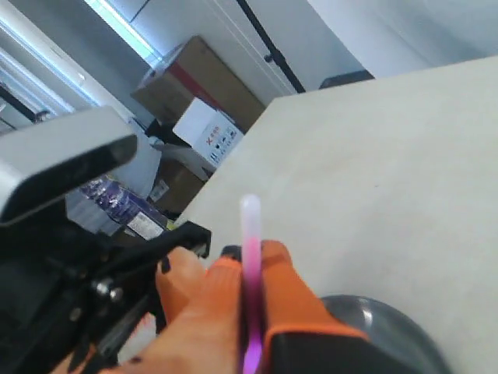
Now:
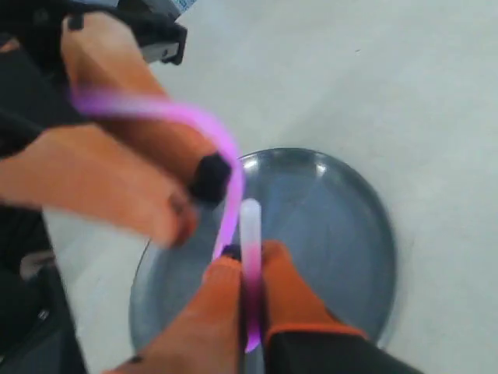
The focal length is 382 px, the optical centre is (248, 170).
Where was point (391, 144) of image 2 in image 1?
[429, 277]
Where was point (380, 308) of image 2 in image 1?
out of view
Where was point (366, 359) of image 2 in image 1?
on the gripper
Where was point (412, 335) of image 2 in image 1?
out of view
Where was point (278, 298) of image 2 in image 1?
on the gripper
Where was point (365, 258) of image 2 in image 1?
out of view
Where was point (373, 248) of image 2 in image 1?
out of view
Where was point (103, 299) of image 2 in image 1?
out of view
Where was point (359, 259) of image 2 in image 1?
out of view
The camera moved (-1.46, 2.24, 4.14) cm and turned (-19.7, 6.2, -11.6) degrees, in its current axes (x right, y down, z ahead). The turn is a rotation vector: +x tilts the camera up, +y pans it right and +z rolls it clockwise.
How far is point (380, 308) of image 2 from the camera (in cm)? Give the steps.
Same point in image 1: out of view, so can't triangulate
Depth ~ 27.8 cm
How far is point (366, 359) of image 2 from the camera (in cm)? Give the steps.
Same point in image 1: it moves with the camera, so can't triangulate
Depth ~ 6.0 cm
